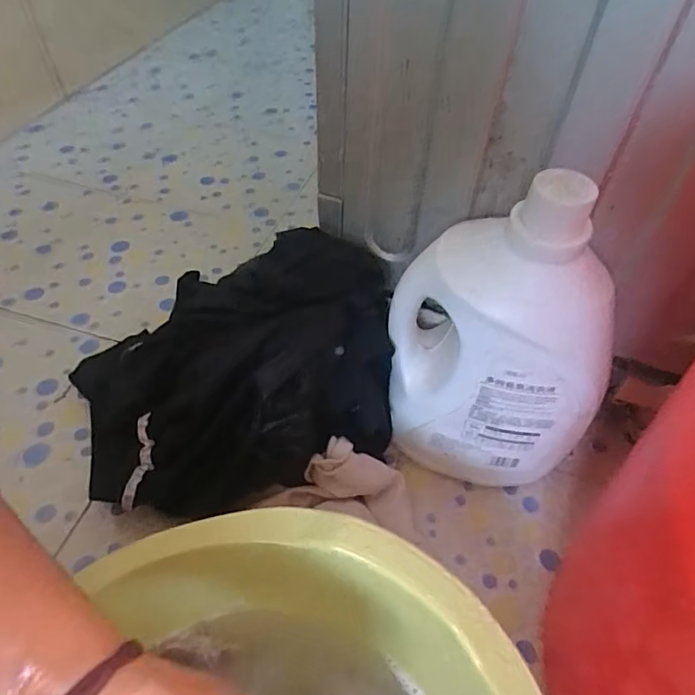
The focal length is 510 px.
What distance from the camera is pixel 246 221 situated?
0.872m

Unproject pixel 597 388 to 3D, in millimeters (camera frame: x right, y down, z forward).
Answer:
(215, 36, 443)

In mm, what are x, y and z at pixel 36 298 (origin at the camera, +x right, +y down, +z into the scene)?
(-447, -71, 736)

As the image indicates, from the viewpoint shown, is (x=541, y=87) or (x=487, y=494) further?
(x=487, y=494)

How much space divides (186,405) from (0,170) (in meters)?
0.767

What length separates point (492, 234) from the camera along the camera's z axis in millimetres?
402

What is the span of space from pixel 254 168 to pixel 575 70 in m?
0.720

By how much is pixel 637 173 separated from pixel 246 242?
577 millimetres

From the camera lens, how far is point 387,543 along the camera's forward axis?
0.356 m

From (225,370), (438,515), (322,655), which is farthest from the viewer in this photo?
(438,515)

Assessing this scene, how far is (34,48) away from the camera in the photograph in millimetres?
1095

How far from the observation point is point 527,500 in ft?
1.859

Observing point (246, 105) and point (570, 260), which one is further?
point (246, 105)

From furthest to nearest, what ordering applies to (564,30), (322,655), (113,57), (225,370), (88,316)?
1. (113,57)
2. (88,316)
3. (225,370)
4. (322,655)
5. (564,30)

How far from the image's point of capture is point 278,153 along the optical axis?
1.003m

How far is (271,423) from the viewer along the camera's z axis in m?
0.479

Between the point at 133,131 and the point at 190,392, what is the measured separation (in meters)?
0.845

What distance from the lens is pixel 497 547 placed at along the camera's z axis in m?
0.523

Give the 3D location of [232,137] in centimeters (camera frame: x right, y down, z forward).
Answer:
(-24.6, -44.8, 109.4)

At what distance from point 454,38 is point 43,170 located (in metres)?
0.850

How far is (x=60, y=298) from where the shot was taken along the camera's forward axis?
0.745 metres

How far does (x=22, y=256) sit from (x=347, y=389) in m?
0.605

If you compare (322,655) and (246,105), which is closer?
(322,655)
